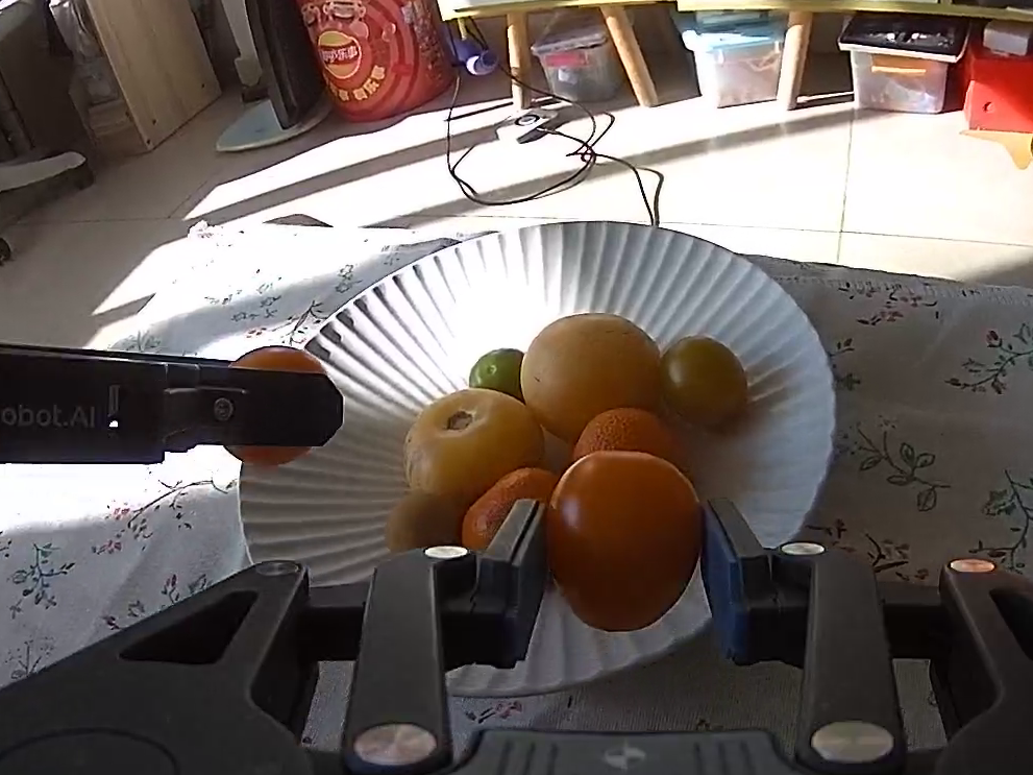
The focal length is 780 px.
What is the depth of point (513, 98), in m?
1.25
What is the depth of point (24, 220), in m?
1.43
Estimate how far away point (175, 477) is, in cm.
30.2
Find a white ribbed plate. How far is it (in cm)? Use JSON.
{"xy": [399, 346], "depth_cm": 31.0}
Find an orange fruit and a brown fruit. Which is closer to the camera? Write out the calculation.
Orange fruit: pixel (625, 521), depth ≈ 13.5 cm
Brown fruit: pixel (585, 365), depth ≈ 25.7 cm
Comparison: 13.5 < 25.7
Closer to the camera: orange fruit
